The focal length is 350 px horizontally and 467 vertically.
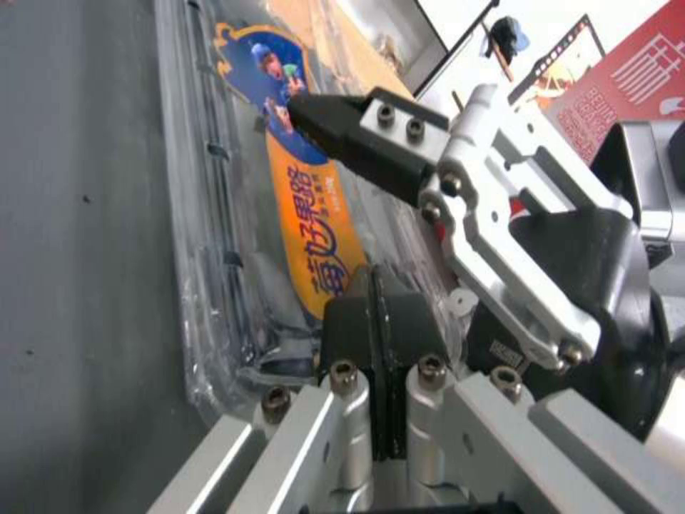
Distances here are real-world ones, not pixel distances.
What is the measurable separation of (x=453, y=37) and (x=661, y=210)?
10.217 ft

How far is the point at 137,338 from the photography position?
102 millimetres

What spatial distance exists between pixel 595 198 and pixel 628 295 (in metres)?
0.022

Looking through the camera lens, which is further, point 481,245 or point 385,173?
point 385,173

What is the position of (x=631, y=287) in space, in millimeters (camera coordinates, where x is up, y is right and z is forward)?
(-5, 76, 90)

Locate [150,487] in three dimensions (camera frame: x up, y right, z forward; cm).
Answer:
(-4.4, -4.9, 8.9)

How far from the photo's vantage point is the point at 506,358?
133 millimetres

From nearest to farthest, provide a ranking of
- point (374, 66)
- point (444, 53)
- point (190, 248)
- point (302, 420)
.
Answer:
point (302, 420)
point (190, 248)
point (374, 66)
point (444, 53)

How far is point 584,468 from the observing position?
67 millimetres

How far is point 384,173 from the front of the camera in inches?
4.33

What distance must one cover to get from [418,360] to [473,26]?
3189mm

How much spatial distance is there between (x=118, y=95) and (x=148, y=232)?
0.049 m

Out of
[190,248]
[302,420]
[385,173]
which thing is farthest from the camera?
[190,248]

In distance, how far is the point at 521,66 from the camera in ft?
9.447

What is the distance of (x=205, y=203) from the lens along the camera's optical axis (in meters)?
0.145

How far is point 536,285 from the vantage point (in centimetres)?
8.6

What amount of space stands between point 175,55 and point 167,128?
0.130 feet

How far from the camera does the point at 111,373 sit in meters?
0.094

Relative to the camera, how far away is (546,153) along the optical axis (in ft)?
0.314

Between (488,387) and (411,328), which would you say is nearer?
(488,387)

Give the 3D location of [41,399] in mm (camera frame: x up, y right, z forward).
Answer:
(-24, -70, 80)

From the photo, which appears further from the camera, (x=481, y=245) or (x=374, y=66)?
(x=374, y=66)

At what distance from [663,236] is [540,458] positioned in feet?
0.326
